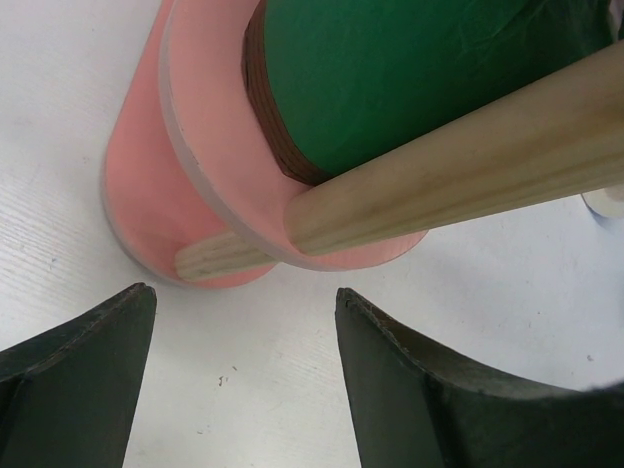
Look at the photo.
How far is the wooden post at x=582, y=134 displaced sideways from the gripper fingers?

Roughly 3.0 inches right for the wooden post at x=582, y=134.

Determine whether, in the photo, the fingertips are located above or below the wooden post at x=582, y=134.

The fingertips appear below the wooden post at x=582, y=134 in the photo.

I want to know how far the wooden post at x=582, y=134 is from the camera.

It's roughly 3.6 inches from the lens.

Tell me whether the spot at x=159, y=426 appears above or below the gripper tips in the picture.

In the picture, the spot at x=159, y=426 is below the gripper tips.

